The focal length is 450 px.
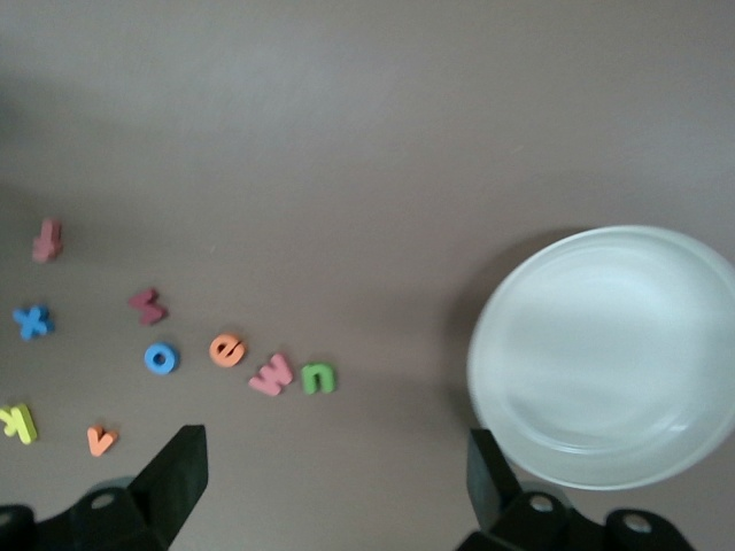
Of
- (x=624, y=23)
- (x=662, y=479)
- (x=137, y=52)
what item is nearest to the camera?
(x=624, y=23)

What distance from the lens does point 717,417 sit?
32.4 cm

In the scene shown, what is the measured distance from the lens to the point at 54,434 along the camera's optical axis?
15.27 inches

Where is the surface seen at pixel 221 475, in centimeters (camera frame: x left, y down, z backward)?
(13.0, 17.3, -38.4)

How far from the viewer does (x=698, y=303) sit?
1.040 ft

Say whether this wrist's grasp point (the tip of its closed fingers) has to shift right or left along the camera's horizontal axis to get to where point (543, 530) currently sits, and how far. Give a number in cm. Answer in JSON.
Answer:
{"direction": "right", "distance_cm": 4.8}

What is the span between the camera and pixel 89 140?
1.113 feet

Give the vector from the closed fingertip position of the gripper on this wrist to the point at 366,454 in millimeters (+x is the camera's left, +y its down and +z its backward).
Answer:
(-8, 88, -206)

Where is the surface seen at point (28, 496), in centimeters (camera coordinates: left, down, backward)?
(31.1, 19.9, -40.1)

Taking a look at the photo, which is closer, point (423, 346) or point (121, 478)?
point (423, 346)

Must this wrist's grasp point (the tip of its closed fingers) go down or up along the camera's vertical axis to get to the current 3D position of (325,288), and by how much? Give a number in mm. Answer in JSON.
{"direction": "up", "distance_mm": 51}

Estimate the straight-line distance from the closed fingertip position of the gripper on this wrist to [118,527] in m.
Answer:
0.080

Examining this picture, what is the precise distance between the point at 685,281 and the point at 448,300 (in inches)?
6.61

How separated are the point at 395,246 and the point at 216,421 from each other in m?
0.212

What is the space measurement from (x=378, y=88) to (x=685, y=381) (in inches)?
12.40

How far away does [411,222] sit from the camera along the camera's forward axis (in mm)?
332

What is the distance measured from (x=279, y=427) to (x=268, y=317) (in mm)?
96

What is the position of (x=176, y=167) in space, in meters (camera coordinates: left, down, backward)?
(0.148, -0.084, -0.338)

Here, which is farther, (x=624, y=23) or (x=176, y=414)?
(x=176, y=414)

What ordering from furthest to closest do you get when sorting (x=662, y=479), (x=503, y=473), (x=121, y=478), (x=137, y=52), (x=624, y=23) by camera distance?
(x=121, y=478), (x=662, y=479), (x=137, y=52), (x=624, y=23), (x=503, y=473)

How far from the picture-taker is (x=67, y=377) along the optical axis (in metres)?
0.376

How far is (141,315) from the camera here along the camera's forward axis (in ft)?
1.184

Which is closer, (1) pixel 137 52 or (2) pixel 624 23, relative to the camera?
(2) pixel 624 23

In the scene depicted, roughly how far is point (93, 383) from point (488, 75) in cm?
40.1

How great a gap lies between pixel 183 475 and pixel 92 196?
11.71 inches

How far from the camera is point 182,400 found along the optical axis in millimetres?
373

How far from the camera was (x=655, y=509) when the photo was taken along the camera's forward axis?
358 mm
